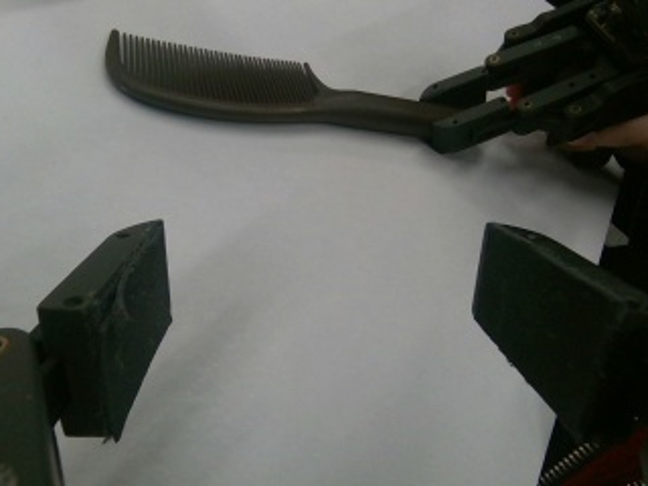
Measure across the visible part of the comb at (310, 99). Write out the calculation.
Physical span ≈ 17.2 cm
Opposite edges: (105, 64), (433, 121)
Span in pixels = √((433 − 105)² + (121 − 64)²) = 333 px
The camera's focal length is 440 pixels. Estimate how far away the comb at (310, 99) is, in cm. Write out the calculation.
Distance = focal length × physical span ÷ span in pixels = 440 × 17.2 ÷ 333 = 22.7 cm
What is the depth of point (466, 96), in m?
0.260
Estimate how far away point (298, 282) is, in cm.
17.8
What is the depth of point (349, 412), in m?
0.158
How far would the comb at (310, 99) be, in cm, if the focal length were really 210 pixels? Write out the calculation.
Distance = focal length × physical span ÷ span in pixels = 210 × 17.2 ÷ 333 = 10.8 cm
